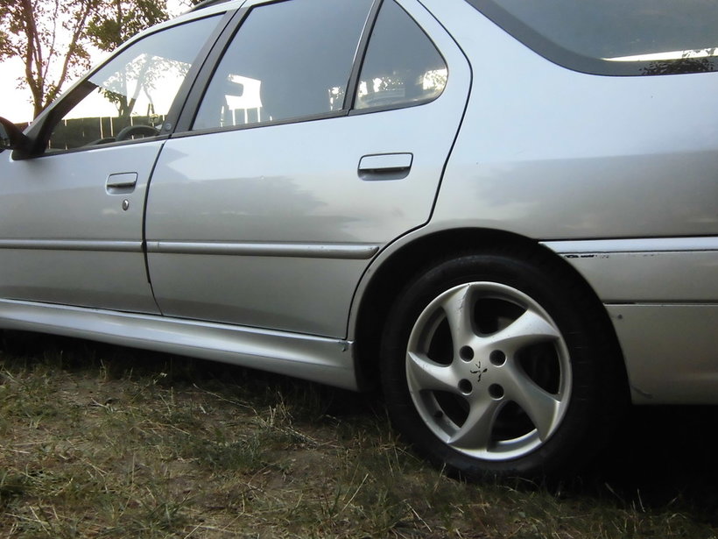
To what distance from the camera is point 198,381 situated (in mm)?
3315

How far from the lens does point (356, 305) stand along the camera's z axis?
241 centimetres

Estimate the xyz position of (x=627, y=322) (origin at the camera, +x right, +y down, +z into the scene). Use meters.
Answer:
(0.67, 0.13, 1.93)

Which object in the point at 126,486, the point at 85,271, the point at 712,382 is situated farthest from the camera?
the point at 85,271

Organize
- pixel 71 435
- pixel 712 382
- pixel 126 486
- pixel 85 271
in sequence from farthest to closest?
1. pixel 85 271
2. pixel 71 435
3. pixel 126 486
4. pixel 712 382

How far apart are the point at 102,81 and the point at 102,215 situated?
72cm

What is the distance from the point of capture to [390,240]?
2.28 meters

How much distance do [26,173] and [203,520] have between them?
2.10 meters

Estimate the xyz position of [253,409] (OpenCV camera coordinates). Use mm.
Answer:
(-404, 537, 2973)

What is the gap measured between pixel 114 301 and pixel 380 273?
136 centimetres

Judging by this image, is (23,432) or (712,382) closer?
(712,382)

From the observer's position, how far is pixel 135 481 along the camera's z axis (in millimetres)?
2290

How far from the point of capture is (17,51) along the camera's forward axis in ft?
67.3

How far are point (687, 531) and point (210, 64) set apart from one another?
2.30 meters

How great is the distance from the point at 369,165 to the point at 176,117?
3.46 ft

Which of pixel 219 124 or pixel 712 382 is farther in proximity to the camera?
pixel 219 124

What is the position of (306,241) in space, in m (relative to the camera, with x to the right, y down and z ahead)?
(-0.17, -0.09, 2.47)

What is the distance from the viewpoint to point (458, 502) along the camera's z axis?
2.12 m

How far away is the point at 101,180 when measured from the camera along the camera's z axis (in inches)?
123

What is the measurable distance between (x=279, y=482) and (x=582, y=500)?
87 cm

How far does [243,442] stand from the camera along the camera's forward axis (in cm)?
258

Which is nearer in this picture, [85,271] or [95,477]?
[95,477]

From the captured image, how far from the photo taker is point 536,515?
2018mm
